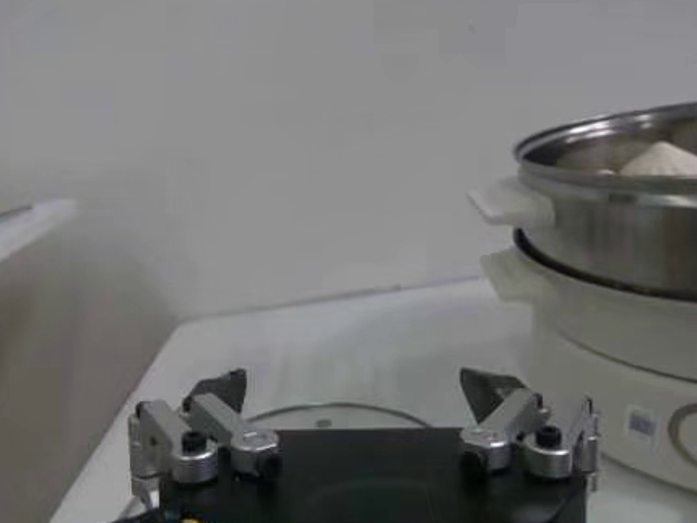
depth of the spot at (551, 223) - 375mm.
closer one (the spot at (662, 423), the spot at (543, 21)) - The spot at (662, 423).
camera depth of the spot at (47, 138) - 675mm.
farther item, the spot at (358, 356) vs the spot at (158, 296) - The spot at (158, 296).
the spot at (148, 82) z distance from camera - 657mm.
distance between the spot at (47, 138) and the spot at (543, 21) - 644mm.
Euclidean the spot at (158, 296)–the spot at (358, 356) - 327mm.
